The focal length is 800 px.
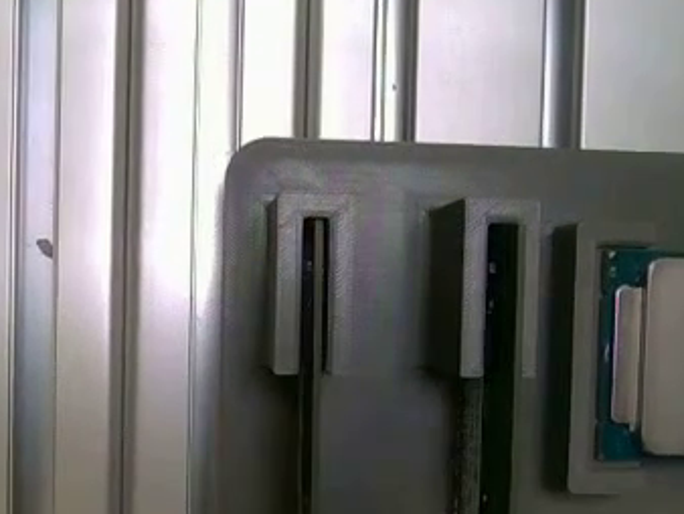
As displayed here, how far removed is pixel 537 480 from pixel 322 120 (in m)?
0.10

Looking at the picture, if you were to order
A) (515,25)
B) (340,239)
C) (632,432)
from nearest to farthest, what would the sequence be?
(340,239) < (632,432) < (515,25)

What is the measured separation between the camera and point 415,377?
0.581ft

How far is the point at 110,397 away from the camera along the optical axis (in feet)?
0.57

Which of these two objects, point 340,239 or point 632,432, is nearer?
point 340,239

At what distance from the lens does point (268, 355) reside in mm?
161

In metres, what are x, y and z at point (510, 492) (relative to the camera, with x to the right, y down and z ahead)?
(0.032, 0.045, 0.152)

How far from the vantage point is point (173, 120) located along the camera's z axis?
18.1 centimetres

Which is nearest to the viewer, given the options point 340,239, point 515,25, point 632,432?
point 340,239

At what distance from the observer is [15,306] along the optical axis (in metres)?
0.17

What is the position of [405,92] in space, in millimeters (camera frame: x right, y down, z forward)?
(14, -38, 192)

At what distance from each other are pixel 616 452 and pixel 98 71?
14.1 cm

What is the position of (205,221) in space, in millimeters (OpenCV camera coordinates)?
(-31, -8, 180)

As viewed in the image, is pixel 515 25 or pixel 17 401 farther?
pixel 515 25

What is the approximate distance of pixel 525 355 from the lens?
0.16 m

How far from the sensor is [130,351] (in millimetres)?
176

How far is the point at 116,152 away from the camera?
17.8 centimetres

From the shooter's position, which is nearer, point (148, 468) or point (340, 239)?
point (340, 239)

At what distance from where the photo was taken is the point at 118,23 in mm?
181

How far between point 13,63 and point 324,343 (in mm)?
95

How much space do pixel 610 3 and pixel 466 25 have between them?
0.04m

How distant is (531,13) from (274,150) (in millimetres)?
70

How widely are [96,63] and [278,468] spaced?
0.10 m
